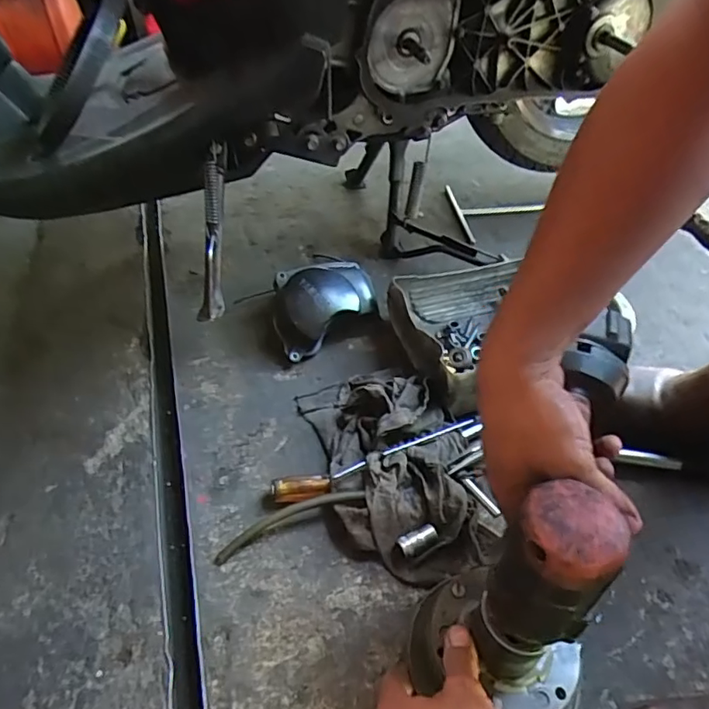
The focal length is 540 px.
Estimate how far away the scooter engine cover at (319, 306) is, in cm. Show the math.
Edge pixels: (273, 324), (371, 284)
Real size ≈ 14.7 cm
Apparent size = sqrt((371 - 273)^2 + (324 - 284)^2) = 106 px
Distance from the camera = focal length * real size / apparent size = 540 * 14.7 / 106 = 74.9 cm
